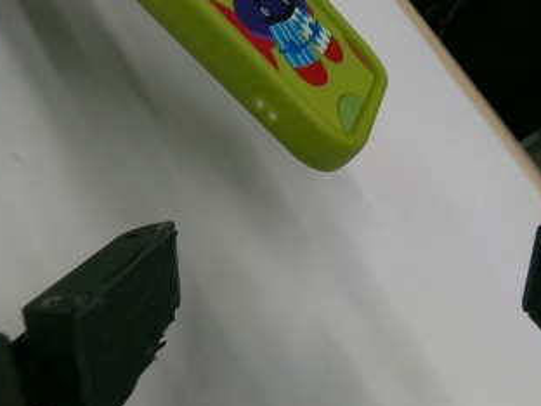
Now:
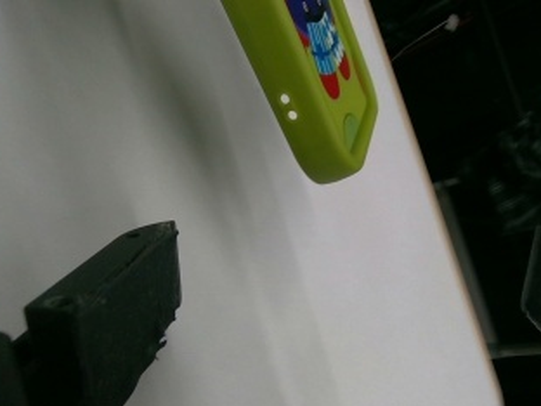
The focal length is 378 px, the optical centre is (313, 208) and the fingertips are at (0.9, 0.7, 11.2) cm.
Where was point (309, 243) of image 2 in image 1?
[369, 233]
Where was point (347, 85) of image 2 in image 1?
[339, 68]
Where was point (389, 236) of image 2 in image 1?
[467, 206]
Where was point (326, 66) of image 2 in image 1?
[304, 58]
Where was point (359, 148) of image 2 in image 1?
[361, 124]
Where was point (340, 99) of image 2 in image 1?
[330, 84]
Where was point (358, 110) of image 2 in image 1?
[360, 87]
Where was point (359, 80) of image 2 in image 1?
[359, 58]
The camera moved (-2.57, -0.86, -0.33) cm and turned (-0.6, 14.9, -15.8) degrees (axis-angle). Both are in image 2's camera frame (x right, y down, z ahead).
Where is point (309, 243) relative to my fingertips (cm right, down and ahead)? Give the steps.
Match in image 1: (369, 233)
Lens distortion: small
Without the rotation = (369, 233) rotated by (0.6, -14.9, 15.8) degrees = (263, 230)
Shift in x = 263 − 309 = -46 px
Pixels from centre = 263 − 313 = -50 px
Depth = (focal length × move right − pixels from centre × move ahead) / shift = (378 × (-2.57) − (-50) × (-0.33)) / (-46) = (-971.46 − 16.5) / (-46) = -987.96 / (-46) = 21.5 cm
Right of the camera = (x − centre x) × depth / focal length = (309 − 313) × 21.5 / 378 = -0.2 cm
Down from the camera = (y − centre y) × depth / focal length = (243 − 208) × 21.5 / 378 = 2.0 cm
Offset = (right, down, depth) − fingertips = (-0.2, 2.0, 21.5) − (0.9, 0.7, 11.2) = (-1.1, 1.3, 10.3) cm
Between the fingers? no
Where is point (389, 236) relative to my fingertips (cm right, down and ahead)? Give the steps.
Match in image 1: (467, 206)
Lens distortion: small
Without the rotation = (467, 206) rotated by (0.6, -14.9, 15.8) degrees = (358, 229)
Shift in x = 358 − 389 = -31 px
Pixels from centre = 358 − 313 = 45 px
Depth = (focal length × move right − pixels from centre × move ahead) / shift = (378 × (-2.57) − 45 × (-0.33)) / (-31) = (-971.46 − (-14.85)) / (-31) = -956.61 / (-31) = 30.9 cm
Right of the camera = (x − centre x) × depth / focal length = (389 − 313) × 30.9 / 378 = 6.2 cm
Down from the camera = (y − centre y) × depth / focal length = (236 − 208) × 30.9 / 378 = 2.3 cm
Offset = (right, down, depth) − fingertips = (6.2, 2.3, 30.9) − (0.9, 0.7, 11.2) = (5.3, 1.6, 19.7) cm
Between the fingers? no
